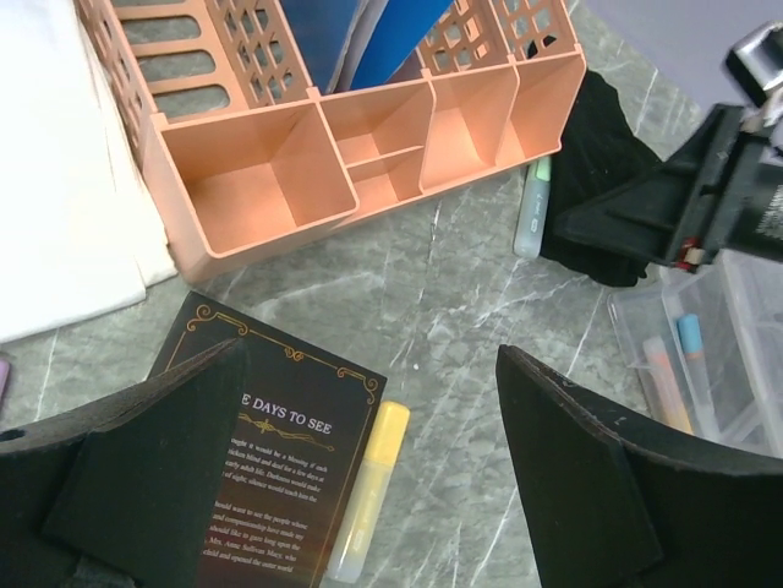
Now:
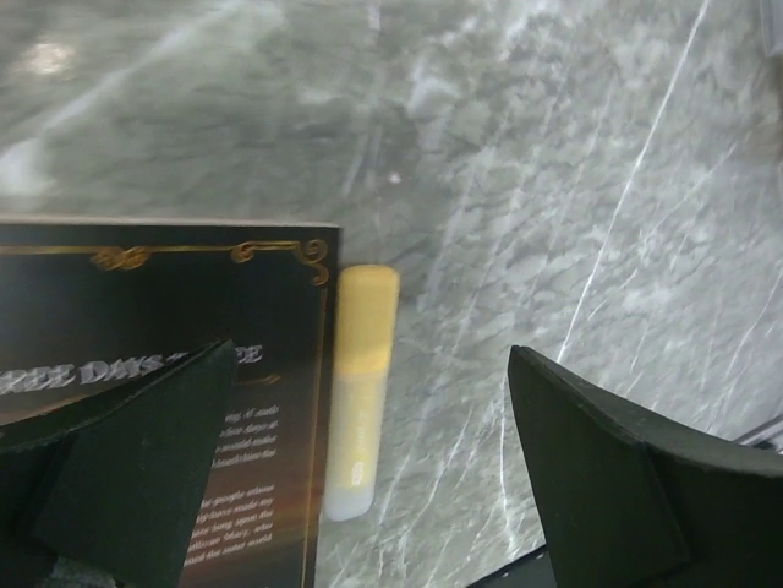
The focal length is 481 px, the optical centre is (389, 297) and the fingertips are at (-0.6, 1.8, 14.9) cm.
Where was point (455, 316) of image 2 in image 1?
[434, 461]
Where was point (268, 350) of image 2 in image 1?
[334, 430]
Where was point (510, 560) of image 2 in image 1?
out of view
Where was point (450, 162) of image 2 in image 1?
[445, 368]
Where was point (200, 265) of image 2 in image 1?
[321, 370]
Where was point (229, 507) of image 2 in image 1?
[278, 528]
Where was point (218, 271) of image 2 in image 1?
[327, 377]
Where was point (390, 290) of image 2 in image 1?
[405, 417]
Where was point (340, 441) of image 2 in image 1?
[354, 508]
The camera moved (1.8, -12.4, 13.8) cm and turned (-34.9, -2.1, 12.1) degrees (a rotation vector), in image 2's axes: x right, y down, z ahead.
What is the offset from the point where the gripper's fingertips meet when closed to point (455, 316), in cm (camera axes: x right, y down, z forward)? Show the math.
In image 1: (434, 461)
Lens distortion: small
Corrected for the turn = (434, 461) rotated by (34.9, 2.1, -12.1) degrees = (453, 145)
Disparity in y = 145 - 316 = -171 px
Pixels from centre = 145 - 297 = -152 px
Depth = (focal length · move down - pixels from centre · move ahead) / disparity = (481 · (-12.4) - (-152) · 13.8) / (-171) = (-5964.4 - (-2097.6)) / (-171) = -3866.8 / (-171) = 22.6 cm
Right of the camera = (x - centre x) · depth / focal length = (455 - 389) · 22.6 / 481 = 3.1 cm
Down from the camera = (y - centre y) · depth / focal length = (316 - 297) · 22.6 / 481 = 0.9 cm
Offset = (right, down, depth) - fingertips = (3.1, 0.9, 22.6) - (-0.6, 1.8, 14.9) = (3.7, -0.9, 7.7) cm
Between the fingers? no
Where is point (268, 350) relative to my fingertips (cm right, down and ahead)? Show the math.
In image 1: (334, 430)
Lens distortion: small
Corrected for the turn = (334, 430) rotated by (34.9, 2.1, -12.1) degrees = (349, 137)
Disparity in y = 137 - 350 = -213 px
Pixels from centre = 137 - 297 = -160 px
Depth = (focal length · move down - pixels from centre · move ahead) / disparity = (481 · (-12.4) - (-160) · 13.8) / (-213) = (-5964.4 - (-2208)) / (-213) = -3756.4 / (-213) = 17.6 cm
Right of the camera = (x - centre x) · depth / focal length = (268 - 389) · 17.6 / 481 = -4.4 cm
Down from the camera = (y - centre y) · depth / focal length = (350 - 297) · 17.6 / 481 = 1.9 cm
Offset = (right, down, depth) - fingertips = (-4.4, 1.9, 17.6) - (-0.6, 1.8, 14.9) = (-3.8, 0.1, 2.7) cm
Between the fingers? no
